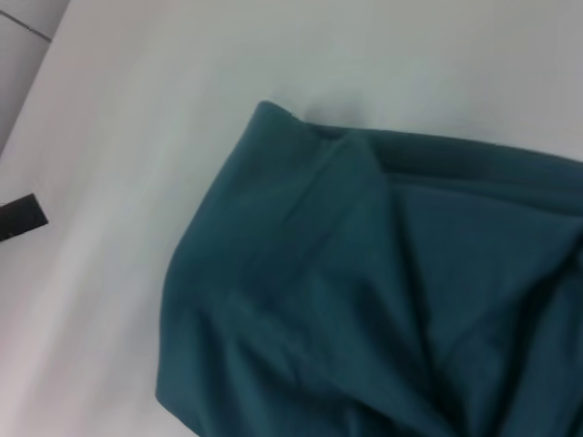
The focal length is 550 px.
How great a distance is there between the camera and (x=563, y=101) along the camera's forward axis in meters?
0.277

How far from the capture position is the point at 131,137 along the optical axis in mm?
498

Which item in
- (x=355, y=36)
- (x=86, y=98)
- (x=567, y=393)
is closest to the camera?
(x=567, y=393)

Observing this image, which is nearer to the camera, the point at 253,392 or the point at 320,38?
the point at 253,392

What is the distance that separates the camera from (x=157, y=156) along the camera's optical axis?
0.467 meters

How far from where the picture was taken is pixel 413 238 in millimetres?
275

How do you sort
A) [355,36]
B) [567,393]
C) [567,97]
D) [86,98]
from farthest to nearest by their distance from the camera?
[86,98] → [355,36] → [567,97] → [567,393]

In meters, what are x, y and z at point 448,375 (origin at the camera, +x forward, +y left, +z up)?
(0.254, -0.069, -0.071)

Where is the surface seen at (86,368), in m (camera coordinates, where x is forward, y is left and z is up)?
(0.444, 0.167, -0.118)

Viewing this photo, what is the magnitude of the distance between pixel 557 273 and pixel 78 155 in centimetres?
45.1

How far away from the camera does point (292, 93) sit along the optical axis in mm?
391

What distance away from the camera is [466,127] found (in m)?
0.304

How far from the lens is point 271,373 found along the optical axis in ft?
0.927

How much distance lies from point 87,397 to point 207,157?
8.22 inches

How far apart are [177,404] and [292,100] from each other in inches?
8.40

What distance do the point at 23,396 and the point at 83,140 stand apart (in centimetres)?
24.2

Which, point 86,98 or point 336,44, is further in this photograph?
point 86,98

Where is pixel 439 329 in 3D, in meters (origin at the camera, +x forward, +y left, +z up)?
(0.257, -0.066, -0.050)

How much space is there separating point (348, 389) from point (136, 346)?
212mm

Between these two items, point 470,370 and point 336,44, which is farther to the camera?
point 336,44

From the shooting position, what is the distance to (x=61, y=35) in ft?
2.095

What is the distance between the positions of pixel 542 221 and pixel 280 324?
0.441 ft

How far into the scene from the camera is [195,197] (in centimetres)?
42.3
